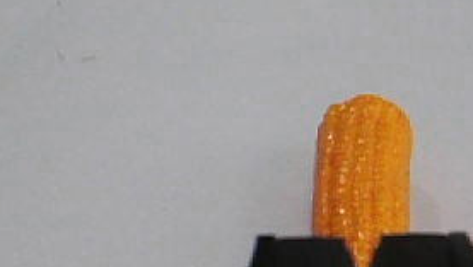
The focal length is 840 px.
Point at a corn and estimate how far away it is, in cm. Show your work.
Location: (364, 161)
Endpoints: (315, 189), (410, 194)
Size in the image = √((410 - 315)² + (194 - 189)²) = 95 px
True size ≈ 4.2 cm
Depth = focal length · true size / size in the image = 840 · 4.2 / 95 = 37.1 cm
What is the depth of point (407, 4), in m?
0.613
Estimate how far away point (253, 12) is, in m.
0.625
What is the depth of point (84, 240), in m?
0.399
